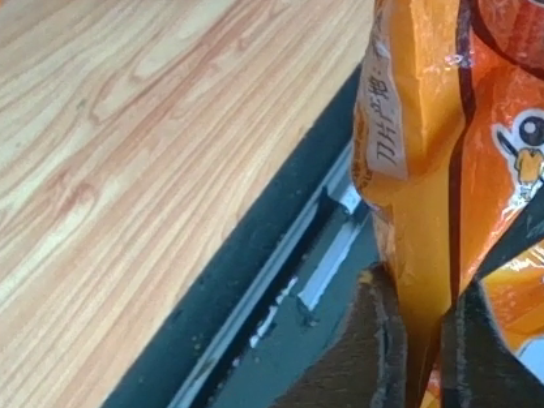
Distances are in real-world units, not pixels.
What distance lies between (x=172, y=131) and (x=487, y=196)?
0.765 ft

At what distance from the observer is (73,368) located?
0.294 m

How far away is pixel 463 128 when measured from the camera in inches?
4.32

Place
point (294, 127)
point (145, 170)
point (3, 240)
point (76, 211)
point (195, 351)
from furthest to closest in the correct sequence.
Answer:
point (294, 127), point (195, 351), point (145, 170), point (76, 211), point (3, 240)

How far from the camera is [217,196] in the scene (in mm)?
351

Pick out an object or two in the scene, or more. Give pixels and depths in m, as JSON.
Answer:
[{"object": "bag", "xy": [525, 3], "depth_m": 0.103}]

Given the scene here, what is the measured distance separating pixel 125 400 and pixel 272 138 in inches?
4.98

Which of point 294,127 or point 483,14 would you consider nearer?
point 483,14

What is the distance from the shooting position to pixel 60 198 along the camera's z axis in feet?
0.966

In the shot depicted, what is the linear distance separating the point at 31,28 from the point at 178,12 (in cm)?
6.7

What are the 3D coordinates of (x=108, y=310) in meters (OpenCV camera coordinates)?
(-0.054, 0.037, 0.307)

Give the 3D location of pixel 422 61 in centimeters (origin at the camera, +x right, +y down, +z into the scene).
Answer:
(1.9, -1.8, 10.7)

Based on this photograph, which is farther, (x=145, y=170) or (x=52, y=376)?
(x=145, y=170)

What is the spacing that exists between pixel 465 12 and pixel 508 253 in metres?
0.047

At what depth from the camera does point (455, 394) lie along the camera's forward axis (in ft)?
0.296

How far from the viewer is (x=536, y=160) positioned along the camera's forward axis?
4.35 inches

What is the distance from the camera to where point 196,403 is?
339mm

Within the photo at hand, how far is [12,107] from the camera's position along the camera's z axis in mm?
283
